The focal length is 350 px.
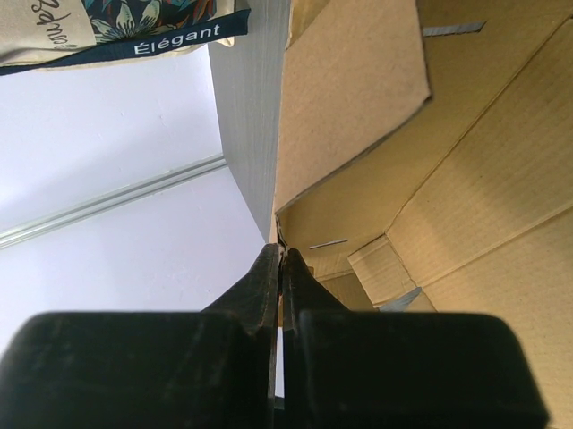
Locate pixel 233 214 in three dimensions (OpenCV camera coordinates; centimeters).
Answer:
(-13.4, 0.2, 86.4)

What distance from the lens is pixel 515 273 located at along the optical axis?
16.2 centimetres

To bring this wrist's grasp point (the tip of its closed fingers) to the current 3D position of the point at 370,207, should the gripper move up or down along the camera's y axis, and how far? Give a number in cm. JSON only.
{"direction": "up", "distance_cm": 2.2}

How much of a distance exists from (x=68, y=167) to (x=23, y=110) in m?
0.168

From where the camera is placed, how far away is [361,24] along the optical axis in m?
0.080

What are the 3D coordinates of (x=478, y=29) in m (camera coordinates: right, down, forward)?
(0.064, -0.062, 0.117)

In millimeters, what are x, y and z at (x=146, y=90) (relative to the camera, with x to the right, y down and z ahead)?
(-255, -223, 627)

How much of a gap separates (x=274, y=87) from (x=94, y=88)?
38.6cm

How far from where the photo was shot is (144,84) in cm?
61.2

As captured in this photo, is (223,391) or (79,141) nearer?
(223,391)

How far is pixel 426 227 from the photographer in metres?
0.209

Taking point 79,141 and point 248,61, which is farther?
point 79,141

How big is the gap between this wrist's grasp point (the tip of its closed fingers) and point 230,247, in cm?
69.9

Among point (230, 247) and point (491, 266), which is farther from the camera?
point (230, 247)

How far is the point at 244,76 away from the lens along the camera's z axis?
0.439 m

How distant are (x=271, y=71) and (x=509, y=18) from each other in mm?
263

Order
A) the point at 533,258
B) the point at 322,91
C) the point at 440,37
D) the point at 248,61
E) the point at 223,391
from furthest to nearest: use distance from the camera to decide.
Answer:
the point at 248,61, the point at 533,258, the point at 440,37, the point at 322,91, the point at 223,391

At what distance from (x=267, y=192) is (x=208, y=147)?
34.4 centimetres

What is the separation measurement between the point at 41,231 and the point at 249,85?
2.212 feet

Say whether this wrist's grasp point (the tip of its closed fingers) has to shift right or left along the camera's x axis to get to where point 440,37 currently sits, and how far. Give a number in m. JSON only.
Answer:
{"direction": "right", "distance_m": 0.055}

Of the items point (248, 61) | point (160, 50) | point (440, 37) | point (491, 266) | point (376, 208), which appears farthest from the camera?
point (248, 61)

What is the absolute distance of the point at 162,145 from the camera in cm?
77.3

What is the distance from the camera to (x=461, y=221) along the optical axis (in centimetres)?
18.0

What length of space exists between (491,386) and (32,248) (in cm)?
98.2

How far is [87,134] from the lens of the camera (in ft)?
2.159

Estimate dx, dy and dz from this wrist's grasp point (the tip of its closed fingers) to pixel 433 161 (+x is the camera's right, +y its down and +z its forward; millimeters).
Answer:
(76, -45, 26)

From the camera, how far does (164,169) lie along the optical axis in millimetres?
854
